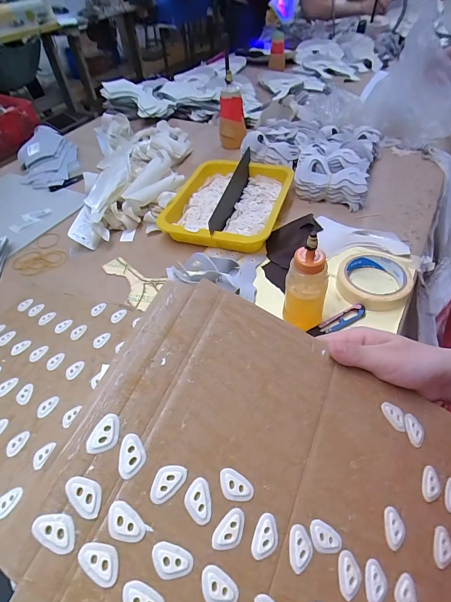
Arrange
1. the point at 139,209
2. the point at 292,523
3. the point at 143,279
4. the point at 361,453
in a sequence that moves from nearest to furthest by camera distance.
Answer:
the point at 292,523 → the point at 361,453 → the point at 143,279 → the point at 139,209

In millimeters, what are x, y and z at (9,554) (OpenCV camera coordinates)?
(-121, 141, 184)

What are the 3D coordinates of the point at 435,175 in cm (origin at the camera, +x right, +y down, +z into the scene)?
(41.7, -24.8, 65.5)

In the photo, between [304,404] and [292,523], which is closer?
[292,523]

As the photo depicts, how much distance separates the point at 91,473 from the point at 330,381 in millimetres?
192

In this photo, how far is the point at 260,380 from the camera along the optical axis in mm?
263

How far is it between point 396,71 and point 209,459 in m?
0.842

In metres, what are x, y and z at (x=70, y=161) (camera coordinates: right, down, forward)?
(-0.387, -0.348, 0.821)

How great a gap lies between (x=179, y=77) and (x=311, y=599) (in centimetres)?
167.1

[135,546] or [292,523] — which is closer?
[135,546]

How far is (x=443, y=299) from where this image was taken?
714 mm

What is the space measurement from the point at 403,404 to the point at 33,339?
0.442 metres

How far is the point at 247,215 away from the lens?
0.586 metres

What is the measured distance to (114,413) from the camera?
0.741ft

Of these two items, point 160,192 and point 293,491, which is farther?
point 160,192

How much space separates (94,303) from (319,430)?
1.218ft

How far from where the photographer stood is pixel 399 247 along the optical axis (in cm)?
52.3

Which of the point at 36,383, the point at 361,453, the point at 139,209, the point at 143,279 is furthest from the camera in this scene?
the point at 139,209

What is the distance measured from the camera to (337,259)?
0.531m

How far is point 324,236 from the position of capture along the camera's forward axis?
0.539m

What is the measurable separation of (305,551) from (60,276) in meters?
0.498

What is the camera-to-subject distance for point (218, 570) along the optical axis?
0.206 metres

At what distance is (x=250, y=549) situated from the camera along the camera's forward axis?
214 millimetres
